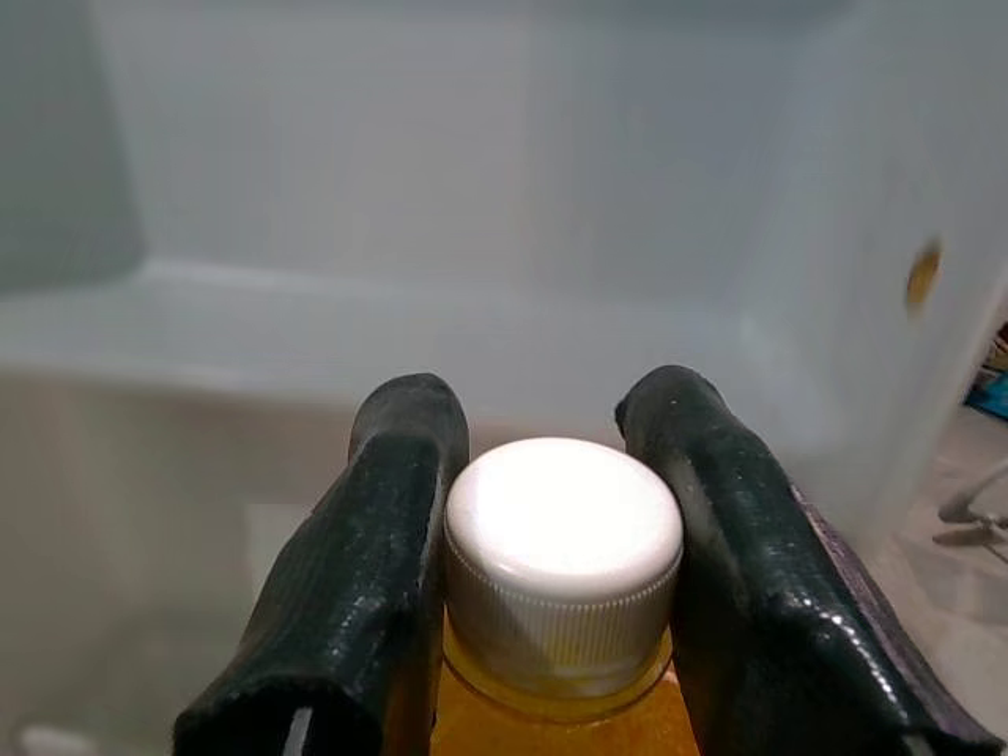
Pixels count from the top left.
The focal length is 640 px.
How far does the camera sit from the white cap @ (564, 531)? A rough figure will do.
3 in
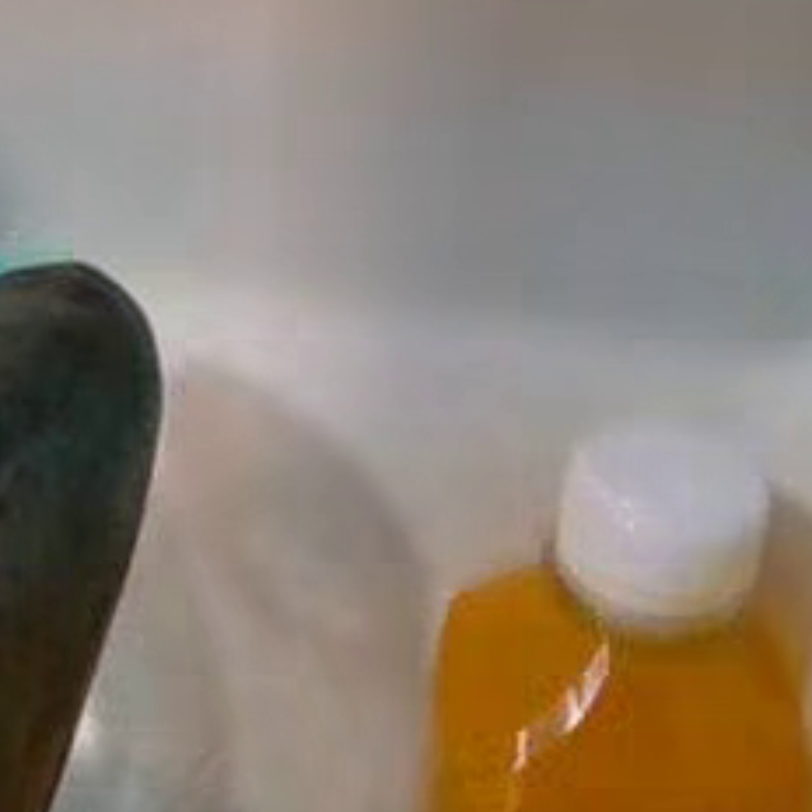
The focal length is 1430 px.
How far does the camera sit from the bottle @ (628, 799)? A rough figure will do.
8 in
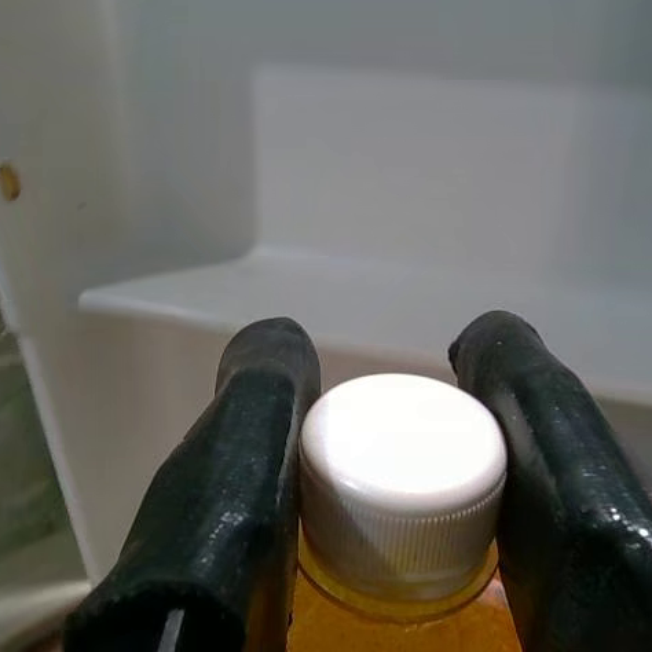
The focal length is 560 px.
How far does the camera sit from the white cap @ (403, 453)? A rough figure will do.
3 in
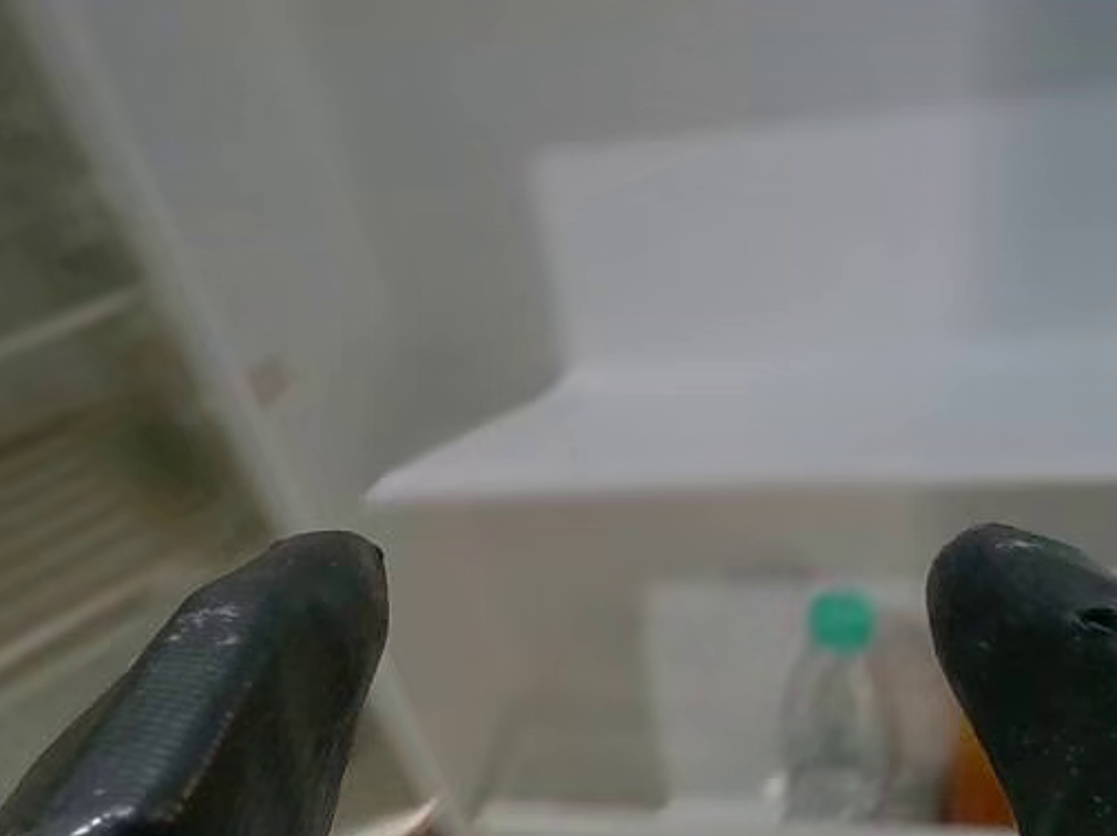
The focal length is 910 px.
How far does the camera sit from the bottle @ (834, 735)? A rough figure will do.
18 in
